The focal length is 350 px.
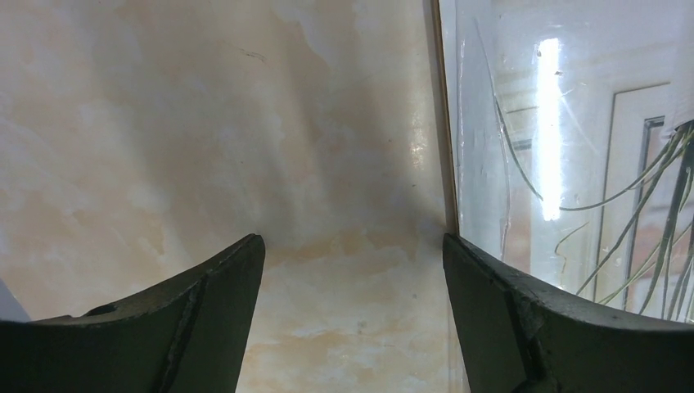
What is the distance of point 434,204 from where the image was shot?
14.4 centimetres

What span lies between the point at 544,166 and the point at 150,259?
172 mm

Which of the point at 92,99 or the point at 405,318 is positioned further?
the point at 405,318

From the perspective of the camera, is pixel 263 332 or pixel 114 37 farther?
pixel 263 332

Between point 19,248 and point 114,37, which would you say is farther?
point 19,248

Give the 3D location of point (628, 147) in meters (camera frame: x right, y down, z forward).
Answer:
(0.103, -0.018, 0.130)

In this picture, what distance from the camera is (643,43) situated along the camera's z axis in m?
0.12

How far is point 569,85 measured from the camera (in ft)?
0.40

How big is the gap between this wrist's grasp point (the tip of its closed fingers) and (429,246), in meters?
0.03

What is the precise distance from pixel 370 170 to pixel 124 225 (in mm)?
109

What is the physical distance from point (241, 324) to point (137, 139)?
0.271 feet

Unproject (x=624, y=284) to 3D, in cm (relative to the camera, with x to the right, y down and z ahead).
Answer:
(11.9, 3.9, 15.3)

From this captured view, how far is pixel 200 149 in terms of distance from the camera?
0.454 feet

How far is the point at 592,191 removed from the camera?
0.14m

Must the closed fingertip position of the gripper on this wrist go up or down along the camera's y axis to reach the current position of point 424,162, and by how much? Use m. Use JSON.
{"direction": "up", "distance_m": 0.032}

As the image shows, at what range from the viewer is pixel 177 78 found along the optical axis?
128mm

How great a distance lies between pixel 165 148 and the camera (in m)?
0.14

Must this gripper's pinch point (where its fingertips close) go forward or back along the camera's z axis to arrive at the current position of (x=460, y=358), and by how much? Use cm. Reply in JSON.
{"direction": "forward", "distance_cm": 2.6}

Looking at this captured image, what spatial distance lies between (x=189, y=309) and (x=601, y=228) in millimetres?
153

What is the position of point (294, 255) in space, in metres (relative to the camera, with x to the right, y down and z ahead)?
(-0.026, 0.026, 0.156)

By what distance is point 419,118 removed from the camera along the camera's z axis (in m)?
0.13

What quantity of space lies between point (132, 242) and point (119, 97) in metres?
0.06

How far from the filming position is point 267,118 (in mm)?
133

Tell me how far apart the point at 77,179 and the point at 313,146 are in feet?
0.33

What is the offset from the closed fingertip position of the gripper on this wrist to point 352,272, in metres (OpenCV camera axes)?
(0.000, 0.015, 0.009)
